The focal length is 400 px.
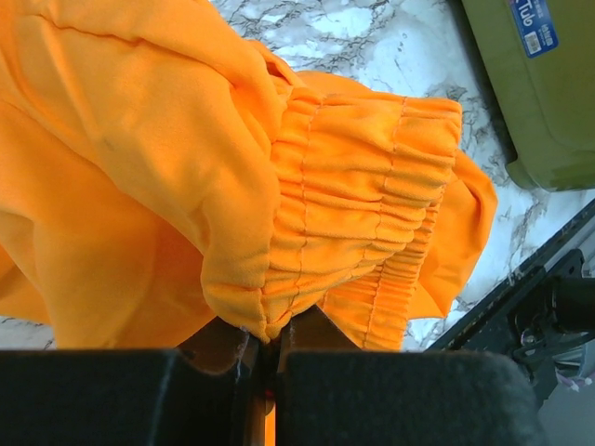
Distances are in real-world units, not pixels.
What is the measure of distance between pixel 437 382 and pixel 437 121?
80mm

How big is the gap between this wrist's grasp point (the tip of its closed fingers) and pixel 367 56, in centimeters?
27.5

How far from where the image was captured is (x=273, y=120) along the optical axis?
0.099 meters

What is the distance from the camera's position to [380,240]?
3.91 inches

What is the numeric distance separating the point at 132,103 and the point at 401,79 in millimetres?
332

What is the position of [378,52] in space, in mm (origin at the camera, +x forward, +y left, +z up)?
(364, -74, 155)

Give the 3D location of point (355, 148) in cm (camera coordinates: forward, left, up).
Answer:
(9.8, -1.4, 1.8)

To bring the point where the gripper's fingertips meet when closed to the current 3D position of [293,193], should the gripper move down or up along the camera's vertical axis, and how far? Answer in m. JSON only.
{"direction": "up", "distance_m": 0.028}

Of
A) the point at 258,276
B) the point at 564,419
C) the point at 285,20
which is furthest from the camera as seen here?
the point at 564,419

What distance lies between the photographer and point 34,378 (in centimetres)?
3.2

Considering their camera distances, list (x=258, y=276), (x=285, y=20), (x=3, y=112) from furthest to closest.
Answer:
(x=285, y=20)
(x=3, y=112)
(x=258, y=276)

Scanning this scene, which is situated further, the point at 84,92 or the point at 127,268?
the point at 127,268

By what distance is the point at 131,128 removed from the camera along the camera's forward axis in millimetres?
92

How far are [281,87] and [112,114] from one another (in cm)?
4.2

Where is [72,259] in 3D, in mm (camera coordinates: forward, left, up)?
(129, 73, -12)

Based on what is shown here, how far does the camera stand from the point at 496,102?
47.2cm

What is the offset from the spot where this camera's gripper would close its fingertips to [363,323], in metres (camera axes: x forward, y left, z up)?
(0.000, -0.031, -0.017)

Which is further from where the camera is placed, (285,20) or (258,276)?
(285,20)

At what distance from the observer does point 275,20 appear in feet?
0.989

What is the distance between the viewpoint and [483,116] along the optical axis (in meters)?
0.452

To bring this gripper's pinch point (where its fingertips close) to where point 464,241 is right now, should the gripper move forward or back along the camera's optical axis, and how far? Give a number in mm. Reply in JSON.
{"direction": "forward", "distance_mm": 155}

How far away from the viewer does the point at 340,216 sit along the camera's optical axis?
9.7 centimetres

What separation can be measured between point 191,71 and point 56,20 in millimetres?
38

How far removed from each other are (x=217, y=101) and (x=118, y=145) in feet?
0.084

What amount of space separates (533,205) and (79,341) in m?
0.513

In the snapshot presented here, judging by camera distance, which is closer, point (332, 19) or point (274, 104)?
point (274, 104)

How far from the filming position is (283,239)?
9.1 cm
